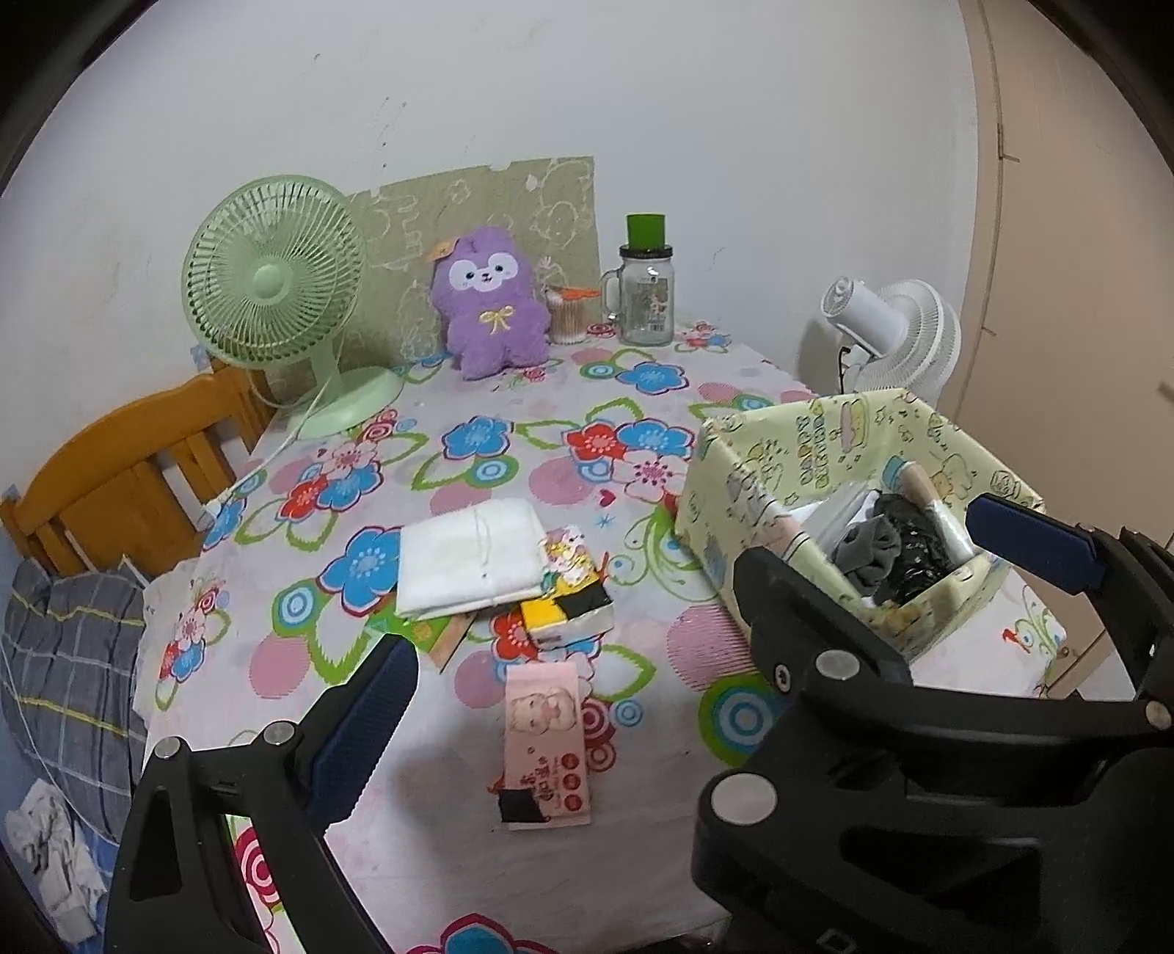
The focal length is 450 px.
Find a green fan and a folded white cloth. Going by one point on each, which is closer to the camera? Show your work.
Green fan: at (274, 283), depth ≈ 32.3 cm
Folded white cloth: at (469, 557), depth ≈ 25.4 cm
Depths: 25.4 < 32.3
Closer to the camera: folded white cloth
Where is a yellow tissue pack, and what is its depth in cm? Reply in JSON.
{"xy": [569, 608], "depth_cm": 25.1}
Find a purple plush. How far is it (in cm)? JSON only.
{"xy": [489, 304], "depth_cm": 52.3}
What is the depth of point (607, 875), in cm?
15.9
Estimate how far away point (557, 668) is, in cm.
24.3
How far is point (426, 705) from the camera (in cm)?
23.2
